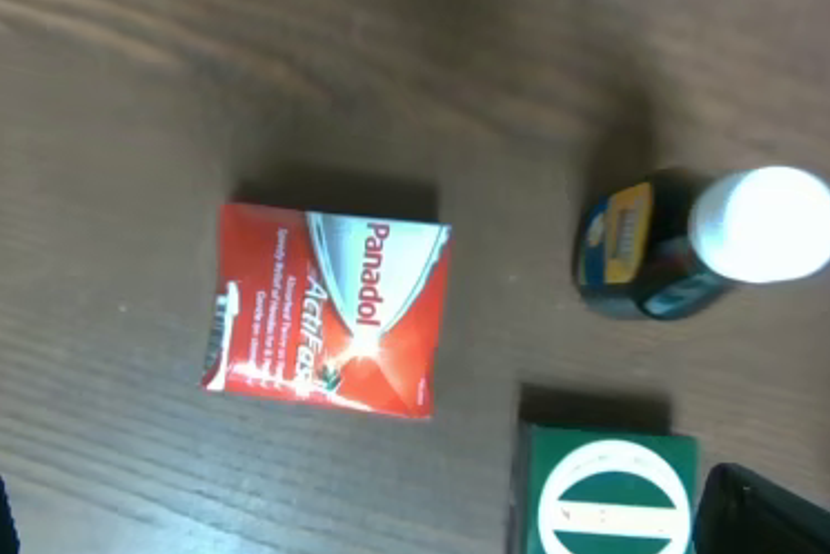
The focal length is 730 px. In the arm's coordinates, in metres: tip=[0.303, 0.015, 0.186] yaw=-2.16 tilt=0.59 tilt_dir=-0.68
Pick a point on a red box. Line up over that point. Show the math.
Red box: pixel (323, 337)
Where the gripper would land: (306, 406)
Offset right in the picture ≈ 0.006 m
Offset up in the picture ≈ 0.025 m
Picture right, in the arm's axes = (cos(yaw), sin(yaw)) = (cos(-2.16), sin(-2.16)) = (-0.556, -0.831)
Picture up, in the arm's axes = (-sin(yaw), cos(yaw)) = (0.831, -0.556)
Move = offset right * picture right + offset up * picture up = 0.006 * (-0.556, -0.831) + 0.025 * (0.831, -0.556) = (0.017, -0.019) m
New position = tip + move = (0.303, 0.015) + (0.017, -0.019) = (0.320, -0.004) m
Length of the move = sqrt(0.017^2 + (-0.019)^2) = 0.025 m
Lined up before the move (within 0.02 m)? 0.025 >= 0.02, so no
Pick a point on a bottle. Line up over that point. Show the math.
Bottle: pixel (684, 236)
Where the gripper would land: (306, 406)
Offset right in the picture ≈ 0.111 m
Offset up in the picture ≈ 0.054 m
Picture right, in the arm's axes = (cos(yaw), sin(yaw)) = (cos(-2.16), sin(-2.16)) = (-0.556, -0.831)
Picture up, in the arm's axes = (-sin(yaw), cos(yaw)) = (0.831, -0.556)
Move = offset right * picture right + offset up * picture up = 0.111 * (-0.556, -0.831) + 0.054 * (0.831, -0.556) = (-0.017, -0.122) m
New position = tip + move = (0.303, 0.015) + (-0.017, -0.122) = (0.286, -0.107) m
Length of the move = sqrt((-0.017)^2 + (-0.122)^2) = 0.123 m
Lined up before the move (within 0.02 m)? 0.123 >= 0.02, so no
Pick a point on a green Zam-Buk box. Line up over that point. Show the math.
Green Zam-Buk box: pixel (606, 483)
Where the gripper would land: (306, 406)
Offset right in the picture ≈ 0.112 m
Offset up in the picture ≈ -0.029 m
Picture right, in the arm's axes = (cos(yaw), sin(yaw)) = (cos(-2.16), sin(-2.16)) = (-0.556, -0.831)
Picture up, in the arm's axes = (-sin(yaw), cos(yaw)) = (0.831, -0.556)
Move = offset right * picture right + offset up * picture up = 0.112 * (-0.556, -0.831) + (-0.029) * (0.831, -0.556) = (-0.086, -0.077) m
New position = tip + move = (0.303, 0.015) + (-0.086, -0.077) = (0.217, -0.062) m
Length of the move = sqrt((-0.086)^2 + (-0.077)^2) = 0.115 m
Lined up before the move (within 0.02 m)? 0.115 >= 0.02, so no
